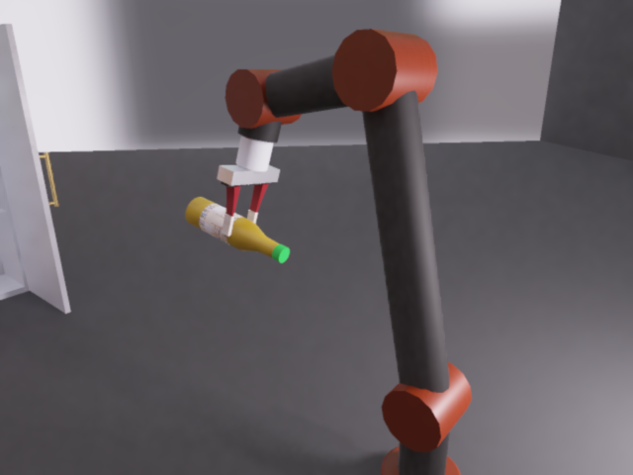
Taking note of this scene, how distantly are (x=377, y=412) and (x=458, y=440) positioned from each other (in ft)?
0.527

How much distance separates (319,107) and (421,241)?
0.252 m

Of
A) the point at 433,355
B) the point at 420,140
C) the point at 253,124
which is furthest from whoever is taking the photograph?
the point at 253,124

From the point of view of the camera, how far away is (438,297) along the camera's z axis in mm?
642

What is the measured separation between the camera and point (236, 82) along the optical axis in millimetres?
771

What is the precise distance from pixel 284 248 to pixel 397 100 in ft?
1.173

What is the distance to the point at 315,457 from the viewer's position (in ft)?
2.669

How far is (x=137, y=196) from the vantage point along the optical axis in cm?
264.3

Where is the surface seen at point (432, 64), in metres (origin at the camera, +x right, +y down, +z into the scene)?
(0.152, -0.225, 0.599)

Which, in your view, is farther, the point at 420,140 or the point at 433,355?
the point at 433,355

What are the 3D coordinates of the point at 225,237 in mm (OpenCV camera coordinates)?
(-174, -1, 872)

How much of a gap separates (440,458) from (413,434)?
75 millimetres

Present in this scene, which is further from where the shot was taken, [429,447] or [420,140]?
[429,447]

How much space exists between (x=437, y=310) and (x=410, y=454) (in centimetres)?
23.6

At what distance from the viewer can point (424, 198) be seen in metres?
0.610

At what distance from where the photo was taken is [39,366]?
1078mm

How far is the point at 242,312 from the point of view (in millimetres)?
1323

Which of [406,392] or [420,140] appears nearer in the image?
[420,140]

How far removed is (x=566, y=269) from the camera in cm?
159.7

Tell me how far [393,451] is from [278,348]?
0.435 metres

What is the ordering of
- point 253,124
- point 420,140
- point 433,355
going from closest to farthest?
point 420,140 → point 433,355 → point 253,124

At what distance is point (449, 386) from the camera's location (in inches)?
26.52

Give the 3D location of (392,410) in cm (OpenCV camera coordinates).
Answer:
(11.1, 25.4, 67.7)
